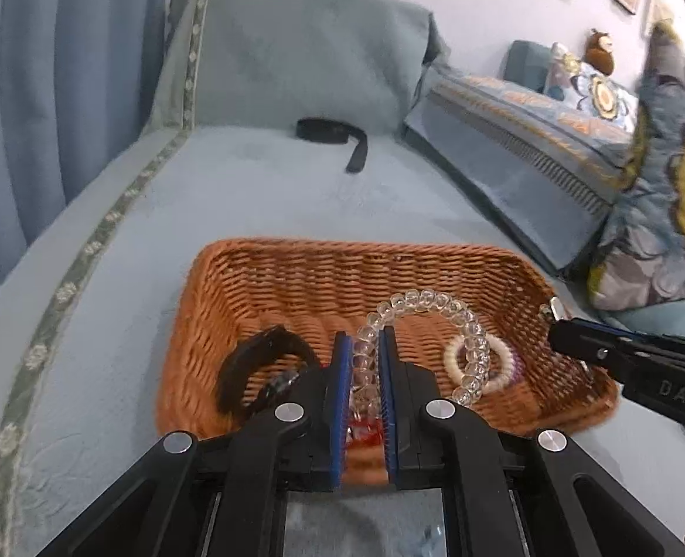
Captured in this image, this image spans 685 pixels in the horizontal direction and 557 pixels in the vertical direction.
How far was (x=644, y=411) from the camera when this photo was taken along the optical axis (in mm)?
256

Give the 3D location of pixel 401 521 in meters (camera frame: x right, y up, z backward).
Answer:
(0.032, -0.146, -0.178)

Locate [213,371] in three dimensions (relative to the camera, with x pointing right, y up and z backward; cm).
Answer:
(-8.1, -5.9, -21.2)

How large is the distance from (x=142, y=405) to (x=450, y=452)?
0.745 ft

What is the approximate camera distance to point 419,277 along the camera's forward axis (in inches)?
12.22

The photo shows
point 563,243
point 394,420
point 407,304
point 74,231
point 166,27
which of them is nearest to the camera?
point 394,420

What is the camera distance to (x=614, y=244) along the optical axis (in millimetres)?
348

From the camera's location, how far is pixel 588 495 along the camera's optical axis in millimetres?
50

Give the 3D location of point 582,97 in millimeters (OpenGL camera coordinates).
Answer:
(815, 606, -913)

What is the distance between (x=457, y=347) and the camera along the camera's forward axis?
26.0 cm

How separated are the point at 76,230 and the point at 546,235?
2.218ft

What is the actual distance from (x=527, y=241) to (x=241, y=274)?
1.441 feet

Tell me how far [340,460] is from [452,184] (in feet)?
2.405

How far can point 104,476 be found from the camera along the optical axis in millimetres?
165

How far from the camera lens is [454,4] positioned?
950mm

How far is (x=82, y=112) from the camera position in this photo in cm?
51.3

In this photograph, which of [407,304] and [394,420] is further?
[407,304]

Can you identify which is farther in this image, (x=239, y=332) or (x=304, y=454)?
(x=239, y=332)

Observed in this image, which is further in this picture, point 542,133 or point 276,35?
point 276,35

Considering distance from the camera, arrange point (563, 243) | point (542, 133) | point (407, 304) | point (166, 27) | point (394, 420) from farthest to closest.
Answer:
1. point (166, 27)
2. point (542, 133)
3. point (563, 243)
4. point (407, 304)
5. point (394, 420)

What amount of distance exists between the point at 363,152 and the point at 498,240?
0.388 meters

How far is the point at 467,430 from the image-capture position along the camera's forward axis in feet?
0.236

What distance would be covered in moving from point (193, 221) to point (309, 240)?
0.216 meters
